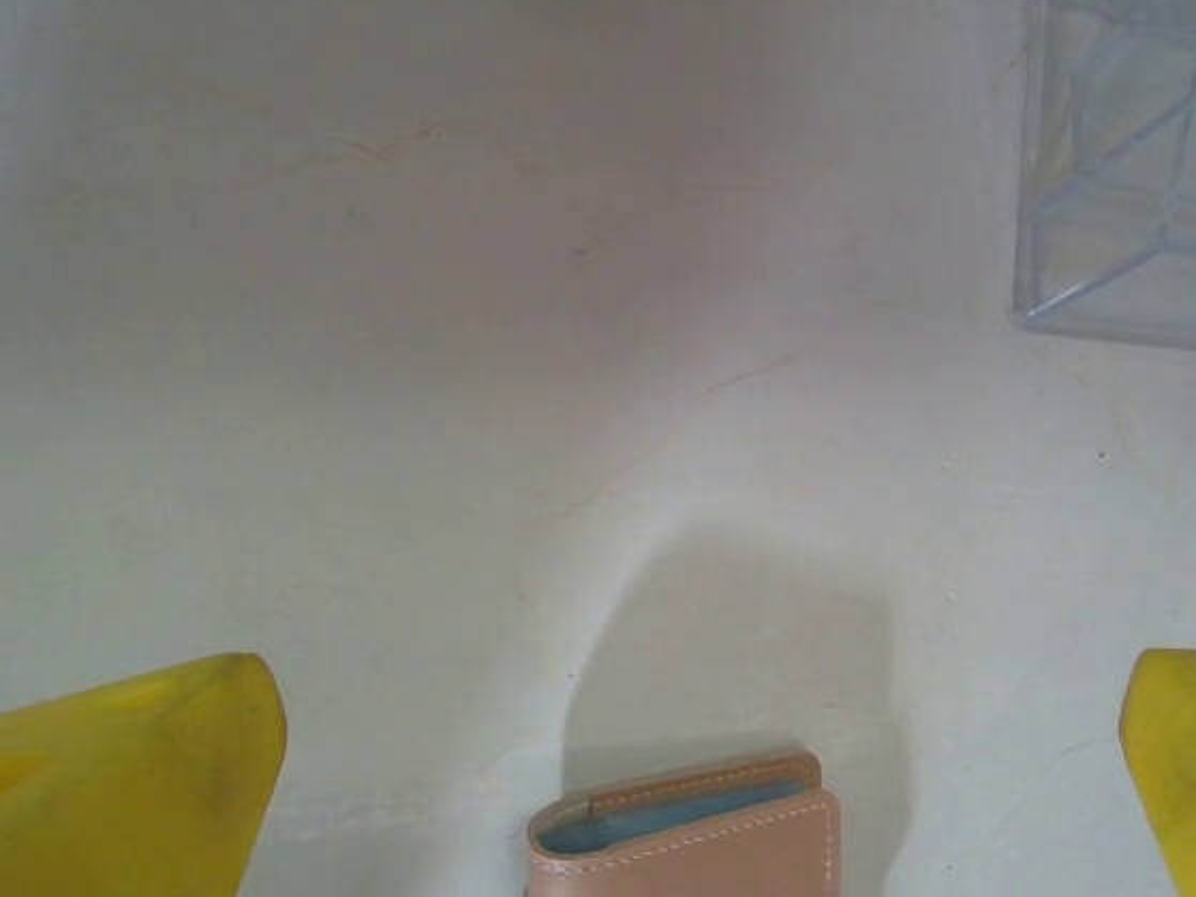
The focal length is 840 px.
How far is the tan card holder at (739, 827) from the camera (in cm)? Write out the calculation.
Physical size ≈ 7.2 cm
Edge pixels: (531, 824), (839, 824)
Size in pixels = 839 - 531 = 308 px
Distance = focal length * physical size / size in pixels = 840 * 7.2 / 308 = 19.6 cm
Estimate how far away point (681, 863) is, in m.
0.18
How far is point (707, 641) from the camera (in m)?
0.21
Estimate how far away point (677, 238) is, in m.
0.20
